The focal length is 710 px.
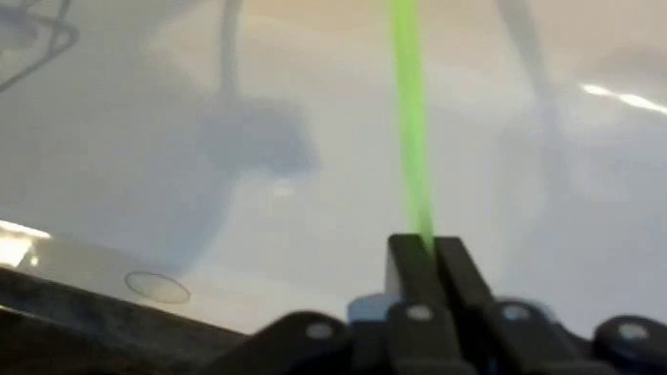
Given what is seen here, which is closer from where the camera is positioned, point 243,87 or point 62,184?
point 62,184

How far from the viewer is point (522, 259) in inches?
14.30

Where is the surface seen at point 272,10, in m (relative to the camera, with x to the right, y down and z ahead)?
(-0.036, -0.104, 0.421)

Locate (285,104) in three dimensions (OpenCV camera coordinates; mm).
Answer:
(-27, -46, 394)

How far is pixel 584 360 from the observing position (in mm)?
107

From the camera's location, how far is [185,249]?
328 mm

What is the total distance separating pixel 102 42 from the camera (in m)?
0.39

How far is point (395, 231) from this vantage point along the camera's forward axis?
14.12 inches

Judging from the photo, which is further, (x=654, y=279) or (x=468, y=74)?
(x=468, y=74)

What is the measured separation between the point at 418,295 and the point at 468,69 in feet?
1.01

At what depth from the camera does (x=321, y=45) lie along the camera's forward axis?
0.42 metres

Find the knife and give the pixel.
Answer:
(406,53)

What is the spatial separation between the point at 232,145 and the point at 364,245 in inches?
3.41

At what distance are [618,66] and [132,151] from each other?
0.903 feet

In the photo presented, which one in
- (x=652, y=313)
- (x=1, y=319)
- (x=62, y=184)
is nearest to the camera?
(x=1, y=319)

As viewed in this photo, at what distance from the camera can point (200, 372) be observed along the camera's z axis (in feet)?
0.35

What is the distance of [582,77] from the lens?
16.60 inches

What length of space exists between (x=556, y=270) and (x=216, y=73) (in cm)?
20.9
